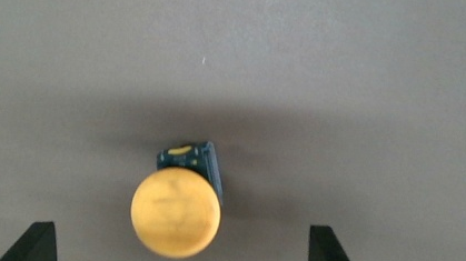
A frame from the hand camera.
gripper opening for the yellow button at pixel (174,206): 0.038 meters
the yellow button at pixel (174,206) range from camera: 0.184 meters
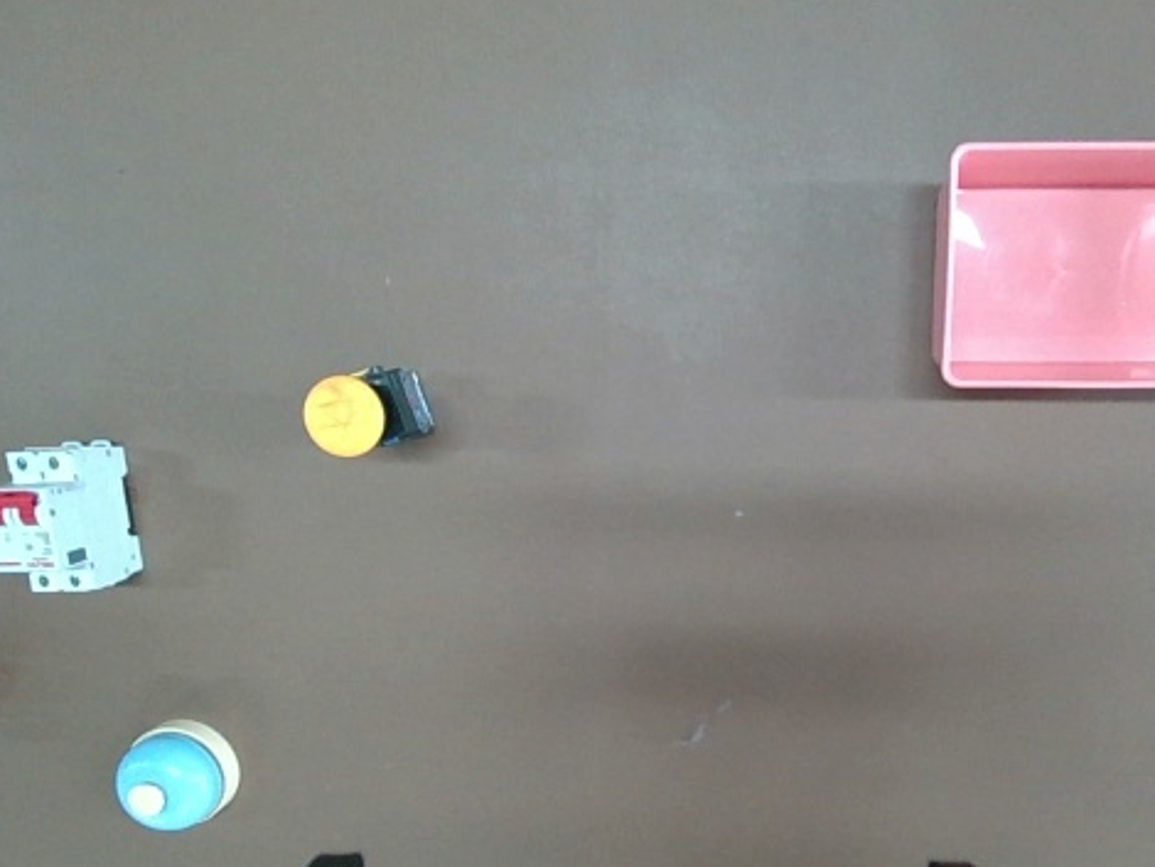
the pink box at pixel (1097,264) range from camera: 0.500 meters
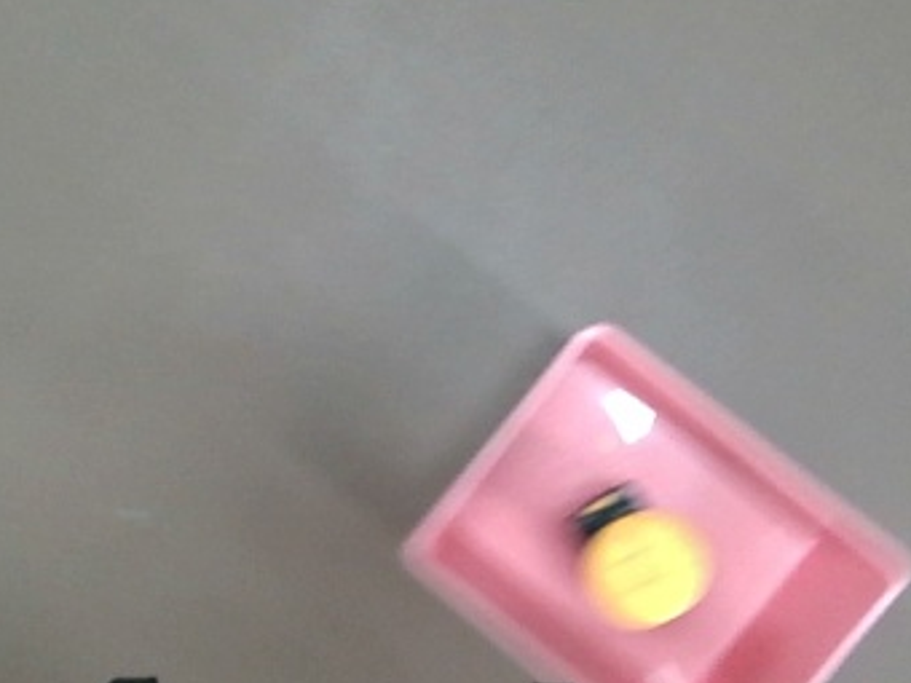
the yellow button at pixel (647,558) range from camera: 0.357 meters
